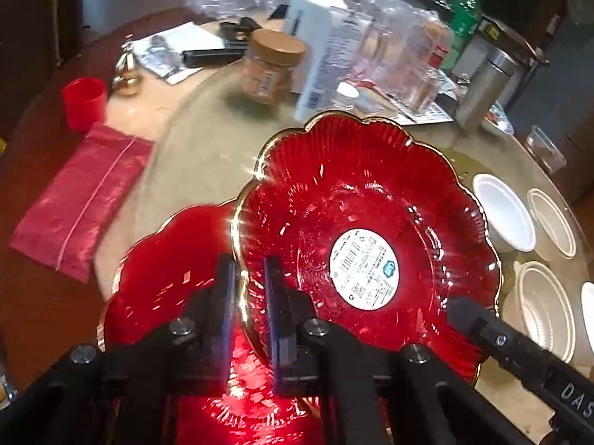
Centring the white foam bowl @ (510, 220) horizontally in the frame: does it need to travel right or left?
Left.
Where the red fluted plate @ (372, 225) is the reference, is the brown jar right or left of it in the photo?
Left.
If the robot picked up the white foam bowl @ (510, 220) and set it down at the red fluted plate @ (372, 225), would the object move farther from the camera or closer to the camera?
Closer.
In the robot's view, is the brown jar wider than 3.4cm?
Yes.
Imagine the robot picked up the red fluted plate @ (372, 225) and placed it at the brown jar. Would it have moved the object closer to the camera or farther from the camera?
Farther.
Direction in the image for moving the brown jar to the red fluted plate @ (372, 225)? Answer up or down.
Down.
